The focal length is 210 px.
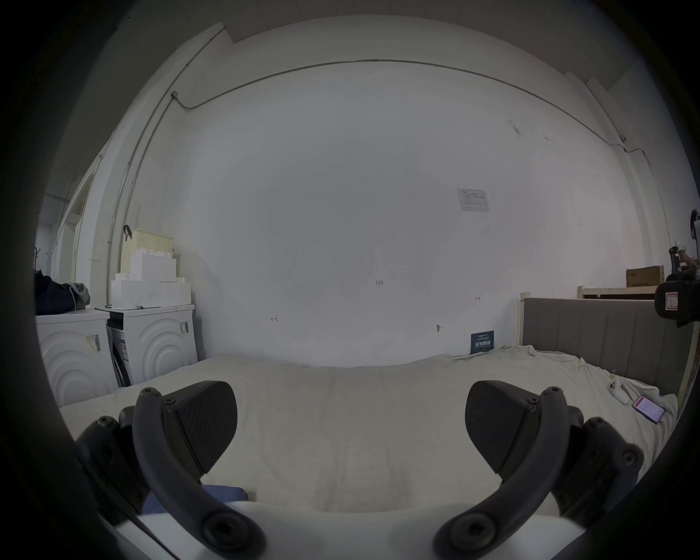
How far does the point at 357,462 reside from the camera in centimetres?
36.5

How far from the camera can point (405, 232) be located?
1.164m

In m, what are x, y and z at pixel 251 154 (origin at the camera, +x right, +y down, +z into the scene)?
(-0.752, -0.959, 1.258)

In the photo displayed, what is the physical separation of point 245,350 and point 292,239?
2.568 ft

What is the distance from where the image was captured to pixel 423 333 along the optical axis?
1127 millimetres

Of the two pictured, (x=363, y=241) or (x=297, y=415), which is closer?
(x=297, y=415)

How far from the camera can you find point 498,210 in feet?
3.691

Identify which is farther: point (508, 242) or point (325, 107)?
point (325, 107)

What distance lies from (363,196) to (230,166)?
108.2cm

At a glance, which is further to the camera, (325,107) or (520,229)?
(325,107)

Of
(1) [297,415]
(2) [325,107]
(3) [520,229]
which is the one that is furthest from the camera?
(2) [325,107]

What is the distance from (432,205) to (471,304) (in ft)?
2.156

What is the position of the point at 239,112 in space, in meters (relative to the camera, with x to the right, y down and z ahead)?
(-1.021, -1.539, 1.293)

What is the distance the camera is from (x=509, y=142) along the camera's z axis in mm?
1131

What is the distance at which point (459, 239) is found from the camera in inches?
44.85

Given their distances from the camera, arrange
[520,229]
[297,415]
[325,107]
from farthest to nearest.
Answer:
[325,107]
[520,229]
[297,415]

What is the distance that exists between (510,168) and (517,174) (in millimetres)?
73

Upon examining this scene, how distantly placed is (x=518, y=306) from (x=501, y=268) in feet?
0.936

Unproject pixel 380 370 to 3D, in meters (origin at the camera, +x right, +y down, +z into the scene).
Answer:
(0.151, 0.457, 0.983)

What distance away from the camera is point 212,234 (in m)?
1.263

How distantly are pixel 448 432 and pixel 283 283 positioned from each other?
1.102 metres

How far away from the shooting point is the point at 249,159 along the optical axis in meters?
1.258

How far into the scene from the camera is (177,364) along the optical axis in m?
0.900
